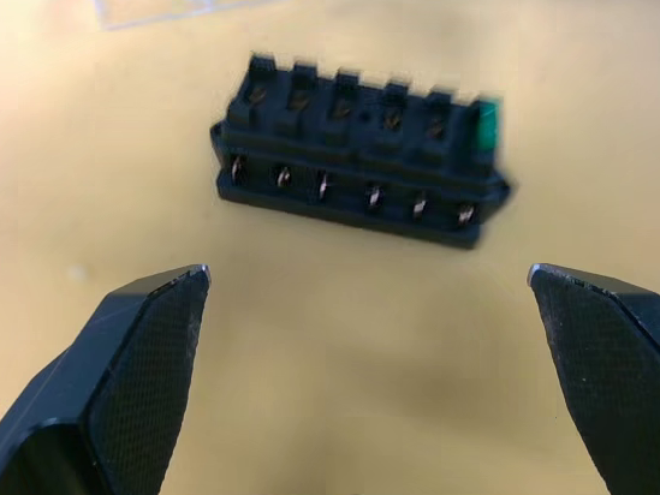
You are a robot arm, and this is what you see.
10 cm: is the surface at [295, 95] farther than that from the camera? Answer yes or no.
Yes.
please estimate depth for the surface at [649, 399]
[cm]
About 6.7 cm.
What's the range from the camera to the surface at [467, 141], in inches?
About 6.0 in.
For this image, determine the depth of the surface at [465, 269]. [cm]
About 15.7 cm.
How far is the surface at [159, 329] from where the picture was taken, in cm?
About 7.5 cm.
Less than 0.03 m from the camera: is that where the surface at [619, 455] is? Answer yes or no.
No.
